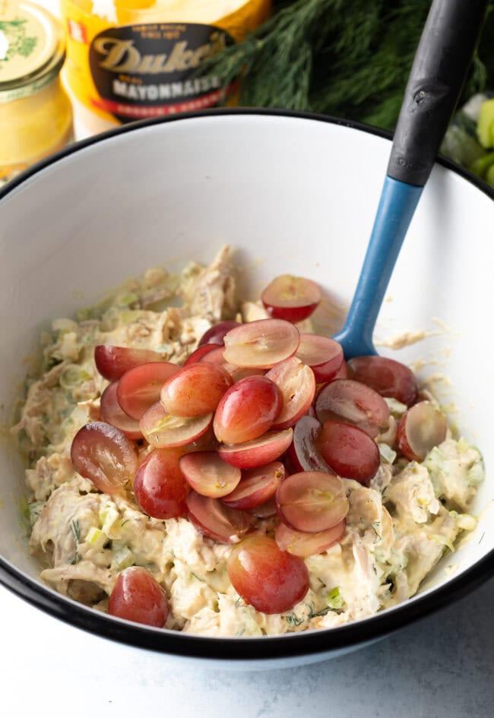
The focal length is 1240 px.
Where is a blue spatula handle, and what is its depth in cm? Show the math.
Location: (378, 265)
Opposite edges: (349, 358), (403, 183)
Span in the image = √((403 - 349)² + (358 - 183)²) = 183 px
Actual span ≈ 6.6 cm
Depth = focal length · actual span / span in the image = 1240 · 6.6 / 183 = 44.7 cm
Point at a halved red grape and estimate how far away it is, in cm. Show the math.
Location: (267, 575)
Opposite edges: (232, 548), (300, 600)
Span in the image = √((300 - 232)² + (600 - 548)²) = 86 px
Actual span ≈ 2.6 cm
Depth = focal length · actual span / span in the image = 1240 · 2.6 / 86 = 37.5 cm
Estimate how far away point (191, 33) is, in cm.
50.5
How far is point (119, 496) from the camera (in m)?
0.41
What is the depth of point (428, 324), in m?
0.46
